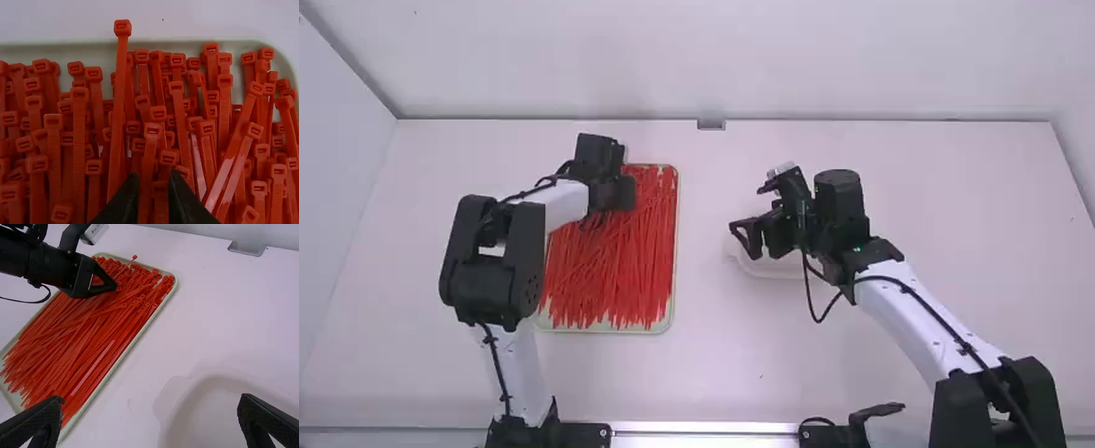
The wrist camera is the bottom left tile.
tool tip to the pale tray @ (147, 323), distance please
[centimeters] 23.7
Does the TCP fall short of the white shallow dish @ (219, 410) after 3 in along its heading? Yes
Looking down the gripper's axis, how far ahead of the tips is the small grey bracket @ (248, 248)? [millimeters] 338
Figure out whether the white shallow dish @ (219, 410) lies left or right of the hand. right
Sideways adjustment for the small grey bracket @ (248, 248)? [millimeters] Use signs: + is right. 194
